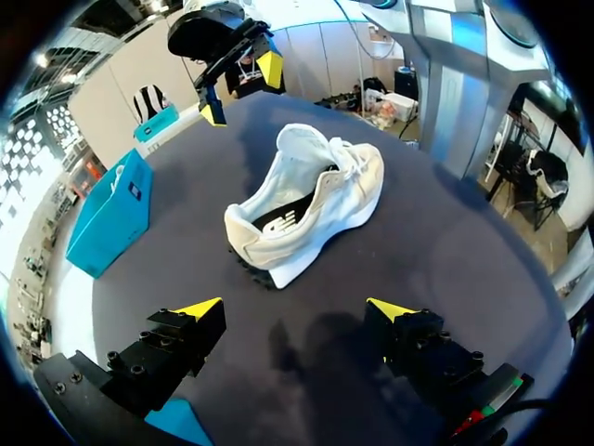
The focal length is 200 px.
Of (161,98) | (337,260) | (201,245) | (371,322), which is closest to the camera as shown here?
(371,322)

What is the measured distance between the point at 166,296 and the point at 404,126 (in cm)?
239.3

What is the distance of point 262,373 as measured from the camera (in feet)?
0.645

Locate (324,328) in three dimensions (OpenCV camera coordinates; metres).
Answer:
(0.036, 0.125, 0.219)

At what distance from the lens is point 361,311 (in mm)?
220

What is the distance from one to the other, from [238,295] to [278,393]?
0.152m

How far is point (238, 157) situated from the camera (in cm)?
48.0

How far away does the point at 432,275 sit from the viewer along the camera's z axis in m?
0.219

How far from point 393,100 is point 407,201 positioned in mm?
2162

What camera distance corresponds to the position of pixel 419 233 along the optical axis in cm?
25.9

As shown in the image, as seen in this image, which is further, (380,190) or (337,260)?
(380,190)

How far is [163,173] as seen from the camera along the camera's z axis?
566 mm

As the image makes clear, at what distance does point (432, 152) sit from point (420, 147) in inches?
4.76

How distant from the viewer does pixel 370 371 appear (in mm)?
174

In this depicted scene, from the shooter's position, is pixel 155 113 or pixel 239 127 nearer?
pixel 239 127

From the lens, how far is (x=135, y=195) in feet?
1.333

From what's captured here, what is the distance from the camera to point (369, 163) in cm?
27.7

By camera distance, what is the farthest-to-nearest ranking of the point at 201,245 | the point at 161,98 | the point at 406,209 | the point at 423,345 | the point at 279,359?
the point at 161,98 > the point at 201,245 > the point at 406,209 > the point at 279,359 > the point at 423,345

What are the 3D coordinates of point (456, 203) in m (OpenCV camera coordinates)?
(0.296, -0.045, 0.270)

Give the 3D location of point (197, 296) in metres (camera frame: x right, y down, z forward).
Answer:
(-0.159, 0.112, 0.276)

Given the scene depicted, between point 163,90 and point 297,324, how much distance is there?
7.797 ft

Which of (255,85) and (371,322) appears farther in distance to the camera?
(255,85)

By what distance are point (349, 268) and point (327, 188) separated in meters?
0.117
